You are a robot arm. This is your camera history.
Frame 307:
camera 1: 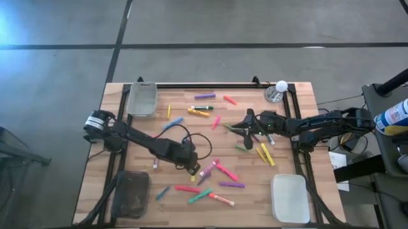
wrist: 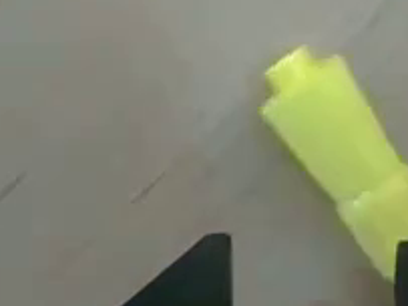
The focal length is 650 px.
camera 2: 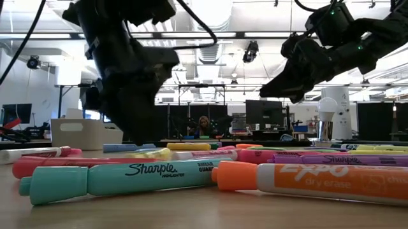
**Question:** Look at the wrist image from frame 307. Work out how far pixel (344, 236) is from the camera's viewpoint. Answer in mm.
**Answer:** 130 mm

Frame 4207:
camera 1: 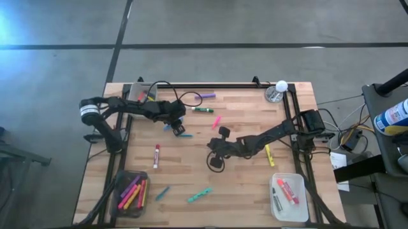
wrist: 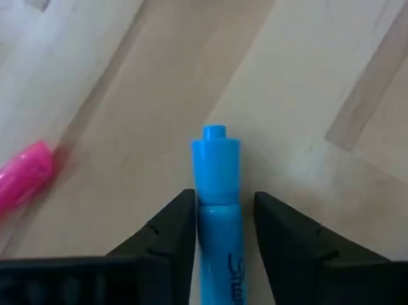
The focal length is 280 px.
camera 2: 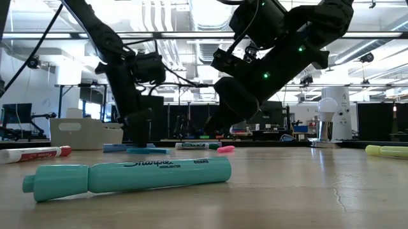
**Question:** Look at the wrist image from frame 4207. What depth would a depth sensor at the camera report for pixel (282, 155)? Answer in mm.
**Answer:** 103 mm

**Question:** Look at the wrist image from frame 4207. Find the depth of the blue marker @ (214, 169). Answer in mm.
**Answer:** 90 mm

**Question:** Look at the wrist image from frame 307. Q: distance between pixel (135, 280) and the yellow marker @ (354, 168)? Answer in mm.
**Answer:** 46 mm

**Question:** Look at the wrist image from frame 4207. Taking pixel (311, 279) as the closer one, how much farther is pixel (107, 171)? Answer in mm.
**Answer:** 46 mm

